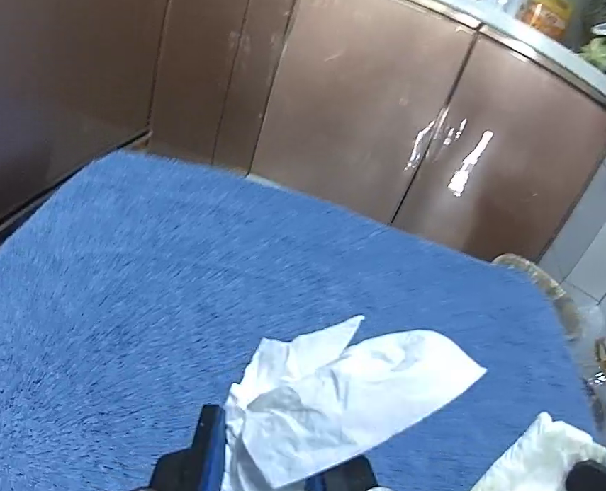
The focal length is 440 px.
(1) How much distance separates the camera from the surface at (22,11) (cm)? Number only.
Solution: 28.7
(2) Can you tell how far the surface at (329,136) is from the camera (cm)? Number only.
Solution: 116.0
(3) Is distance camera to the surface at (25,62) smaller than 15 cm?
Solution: no
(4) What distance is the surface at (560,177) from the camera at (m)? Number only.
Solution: 1.020
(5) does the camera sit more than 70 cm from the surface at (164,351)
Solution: no
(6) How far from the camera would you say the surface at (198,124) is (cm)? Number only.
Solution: 78.7
